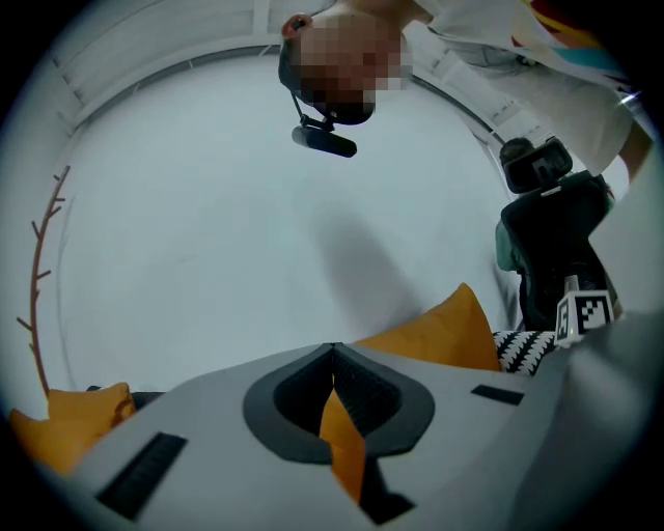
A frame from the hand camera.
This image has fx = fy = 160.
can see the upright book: 0
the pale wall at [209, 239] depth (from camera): 395 millimeters
